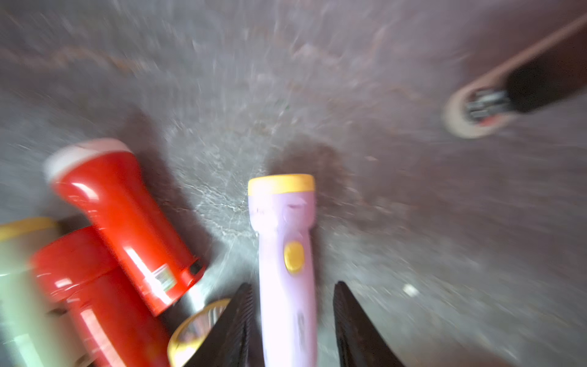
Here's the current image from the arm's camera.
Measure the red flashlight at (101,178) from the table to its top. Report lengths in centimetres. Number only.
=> 4.8
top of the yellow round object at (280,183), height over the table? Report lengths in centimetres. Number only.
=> 4.3
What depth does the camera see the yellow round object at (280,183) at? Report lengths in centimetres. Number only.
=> 12.7
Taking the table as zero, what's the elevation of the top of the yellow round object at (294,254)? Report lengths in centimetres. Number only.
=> 4.1
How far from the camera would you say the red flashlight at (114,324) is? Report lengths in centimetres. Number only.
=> 13.6
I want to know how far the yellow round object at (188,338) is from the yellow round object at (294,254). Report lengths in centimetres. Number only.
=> 8.0
